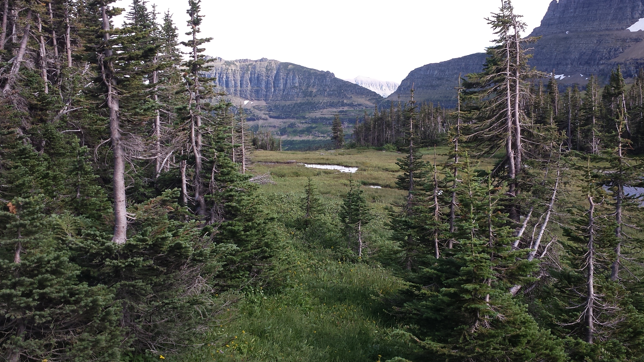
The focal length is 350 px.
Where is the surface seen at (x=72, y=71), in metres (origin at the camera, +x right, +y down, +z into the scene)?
(-15.49, -6.81, 21.35)

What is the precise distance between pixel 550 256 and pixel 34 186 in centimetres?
1517

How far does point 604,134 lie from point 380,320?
8017 mm

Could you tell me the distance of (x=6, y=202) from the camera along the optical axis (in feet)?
39.7

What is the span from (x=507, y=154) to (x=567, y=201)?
3.43 metres

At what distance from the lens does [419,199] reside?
11.9 metres

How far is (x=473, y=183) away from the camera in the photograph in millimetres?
7110

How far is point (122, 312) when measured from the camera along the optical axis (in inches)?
272

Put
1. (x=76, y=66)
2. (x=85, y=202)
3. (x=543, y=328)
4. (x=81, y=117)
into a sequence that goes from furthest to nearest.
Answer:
(x=76, y=66)
(x=81, y=117)
(x=85, y=202)
(x=543, y=328)

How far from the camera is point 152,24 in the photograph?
27.2m

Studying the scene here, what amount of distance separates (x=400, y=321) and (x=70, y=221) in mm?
9600

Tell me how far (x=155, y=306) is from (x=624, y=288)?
9.38 m

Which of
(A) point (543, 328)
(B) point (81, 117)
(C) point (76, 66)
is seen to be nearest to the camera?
(A) point (543, 328)

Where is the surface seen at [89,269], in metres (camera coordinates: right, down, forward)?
(-4.60, 1.75, 6.91)

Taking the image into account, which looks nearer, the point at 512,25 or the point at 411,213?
the point at 512,25

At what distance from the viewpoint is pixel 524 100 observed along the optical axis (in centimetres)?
1272

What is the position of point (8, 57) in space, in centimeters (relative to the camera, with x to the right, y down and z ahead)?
(-1808, -716, 1983)

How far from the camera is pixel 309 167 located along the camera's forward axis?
61873 millimetres

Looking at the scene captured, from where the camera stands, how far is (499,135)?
12672mm

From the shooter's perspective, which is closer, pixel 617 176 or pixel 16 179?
pixel 617 176

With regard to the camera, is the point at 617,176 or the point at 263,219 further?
the point at 263,219

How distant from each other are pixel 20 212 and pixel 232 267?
22.6ft

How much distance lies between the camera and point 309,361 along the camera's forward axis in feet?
27.5
